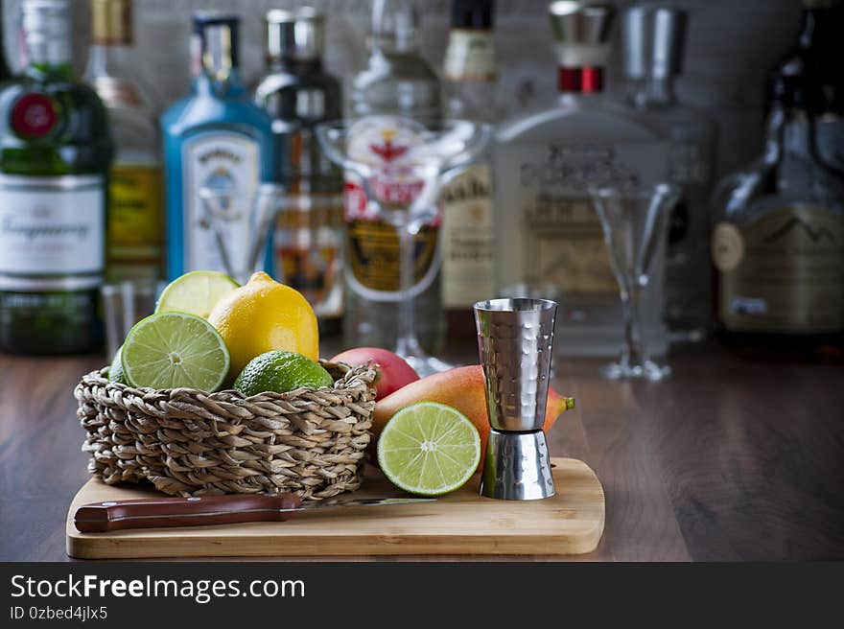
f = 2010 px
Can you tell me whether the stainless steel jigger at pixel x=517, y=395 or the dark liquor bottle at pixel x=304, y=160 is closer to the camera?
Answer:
That would be the stainless steel jigger.
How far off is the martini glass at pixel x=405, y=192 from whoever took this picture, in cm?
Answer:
Roughly 146 cm from the viewpoint.
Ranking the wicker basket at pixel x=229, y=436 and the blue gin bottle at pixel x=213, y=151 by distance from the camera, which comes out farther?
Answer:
That would be the blue gin bottle.
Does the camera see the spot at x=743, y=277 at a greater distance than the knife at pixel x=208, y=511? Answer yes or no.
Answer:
Yes.
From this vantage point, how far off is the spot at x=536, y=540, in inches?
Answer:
Maybe 40 in.
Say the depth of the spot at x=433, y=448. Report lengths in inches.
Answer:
43 in or so.
